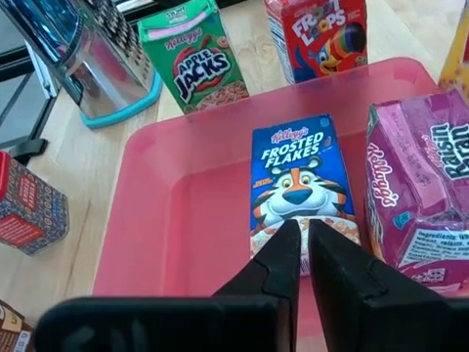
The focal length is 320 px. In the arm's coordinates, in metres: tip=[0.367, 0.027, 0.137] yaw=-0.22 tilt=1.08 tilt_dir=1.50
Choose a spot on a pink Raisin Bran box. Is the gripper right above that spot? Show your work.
Pink Raisin Bran box: at (440, 166)
Going straight down, the gripper lands at: (340, 331)
Offset right in the image ≈ 0.057 m
Offset up in the image ≈ 0.030 m
Image right, in the arm's axes = (cos(yaw), sin(yaw)) = (cos(-0.22), sin(-0.22)) = (0.976, -0.218)
Image up, in the arm's axes = (-sin(yaw), cos(yaw)) = (0.218, 0.976)
Move = offset right * image right + offset up * image up = 0.057 * (0.976, -0.218) + 0.030 * (0.218, 0.976) = (0.062, 0.017) m
New position = tip + move = (0.367, 0.027) + (0.062, 0.017) = (0.429, 0.044) m
Length of the move = sqrt(0.062^2 + 0.017^2) = 0.064 m
Lined up (within 0.02 m)? 0.064 >= 0.02, so no
